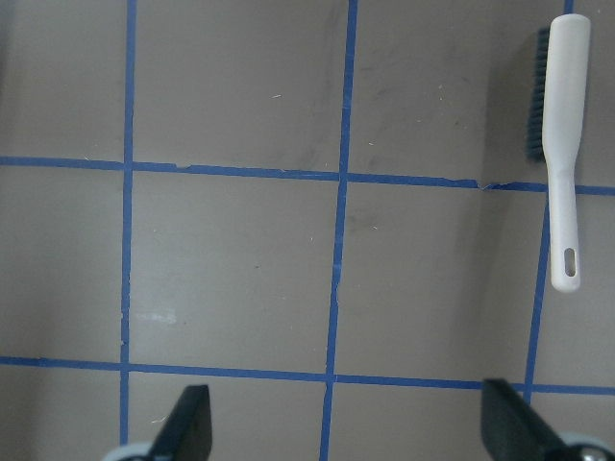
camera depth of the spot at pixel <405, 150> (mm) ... 503
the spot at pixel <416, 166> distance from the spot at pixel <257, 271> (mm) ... 218
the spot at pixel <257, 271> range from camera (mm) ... 519
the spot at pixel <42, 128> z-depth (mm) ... 502
